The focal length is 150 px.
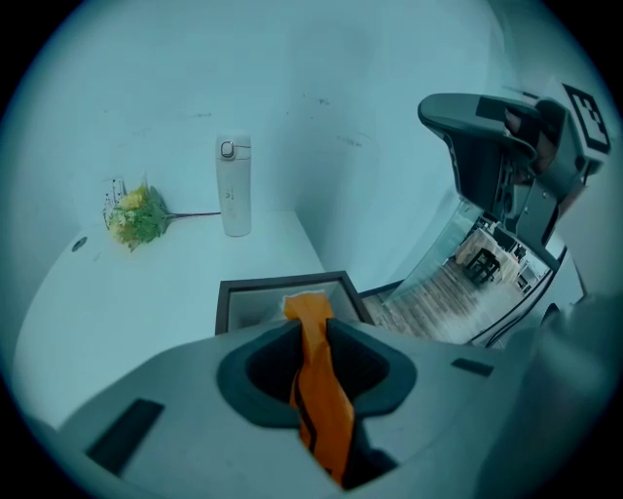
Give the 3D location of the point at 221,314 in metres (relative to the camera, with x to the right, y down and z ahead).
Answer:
(-0.071, 0.051, 0.097)

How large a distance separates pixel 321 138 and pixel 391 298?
54.97 inches

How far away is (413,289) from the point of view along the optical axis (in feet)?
4.75

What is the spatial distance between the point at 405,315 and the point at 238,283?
1.58 metres

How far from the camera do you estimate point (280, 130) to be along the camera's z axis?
0.28 m

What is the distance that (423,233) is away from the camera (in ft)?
2.72

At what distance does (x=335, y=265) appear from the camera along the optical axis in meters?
0.70

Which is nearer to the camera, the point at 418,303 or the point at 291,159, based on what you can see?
the point at 291,159

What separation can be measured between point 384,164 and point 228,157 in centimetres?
46.6

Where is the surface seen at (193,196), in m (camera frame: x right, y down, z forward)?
(-0.302, -0.133, 0.299)

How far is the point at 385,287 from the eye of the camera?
1209 millimetres

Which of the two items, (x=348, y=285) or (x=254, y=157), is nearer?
(x=348, y=285)

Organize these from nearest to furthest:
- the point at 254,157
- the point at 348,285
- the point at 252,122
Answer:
the point at 348,285
the point at 252,122
the point at 254,157

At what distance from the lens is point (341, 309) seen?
0.14 metres

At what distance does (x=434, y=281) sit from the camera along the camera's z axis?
5.347 feet

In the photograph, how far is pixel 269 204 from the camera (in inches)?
15.55

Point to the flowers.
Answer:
[137,215]

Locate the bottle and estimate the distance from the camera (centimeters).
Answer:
(235,186), 22.7 centimeters

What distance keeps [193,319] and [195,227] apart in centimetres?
22.1

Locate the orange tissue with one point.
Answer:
(316, 391)
